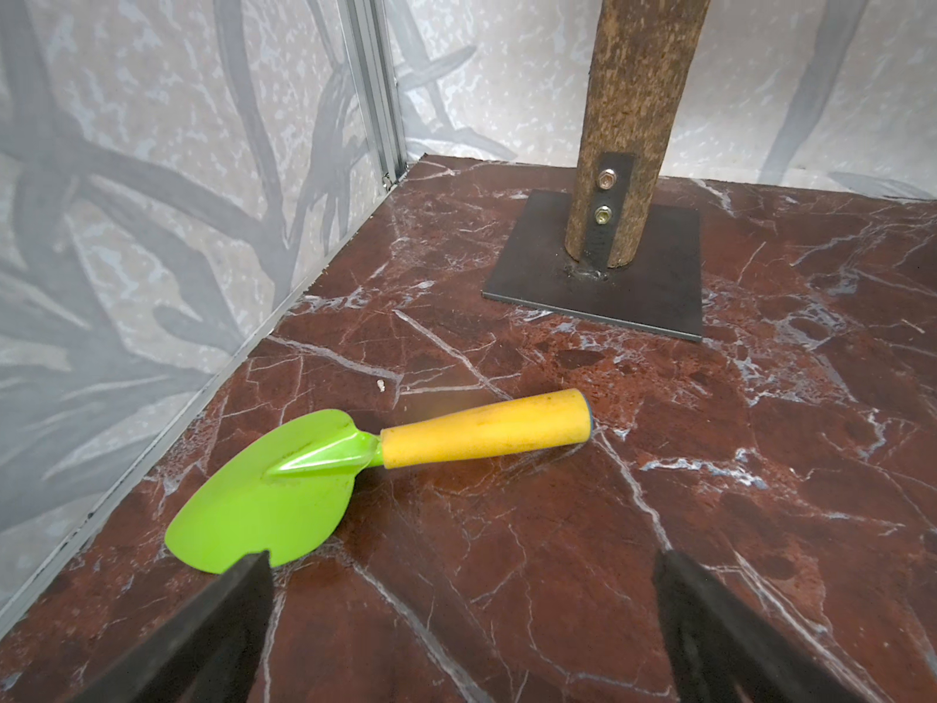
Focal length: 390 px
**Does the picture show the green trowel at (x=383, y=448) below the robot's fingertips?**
No.

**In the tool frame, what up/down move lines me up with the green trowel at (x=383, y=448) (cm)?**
3.0 cm down.

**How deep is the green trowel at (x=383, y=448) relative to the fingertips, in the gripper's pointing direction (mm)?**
78 mm.

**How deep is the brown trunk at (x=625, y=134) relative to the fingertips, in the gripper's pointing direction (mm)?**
186 mm.

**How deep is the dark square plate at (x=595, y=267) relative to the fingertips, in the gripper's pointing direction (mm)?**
213 mm.

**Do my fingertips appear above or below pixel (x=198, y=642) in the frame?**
Above.

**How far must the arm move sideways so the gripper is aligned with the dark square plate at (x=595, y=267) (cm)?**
9.5 cm to the right.

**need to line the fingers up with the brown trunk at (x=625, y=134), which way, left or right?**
Right.

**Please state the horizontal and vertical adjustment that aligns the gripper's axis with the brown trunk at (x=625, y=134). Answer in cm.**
9.2 cm to the right, 8.9 cm up.

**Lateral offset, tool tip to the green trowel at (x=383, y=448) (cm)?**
3.6 cm to the left.

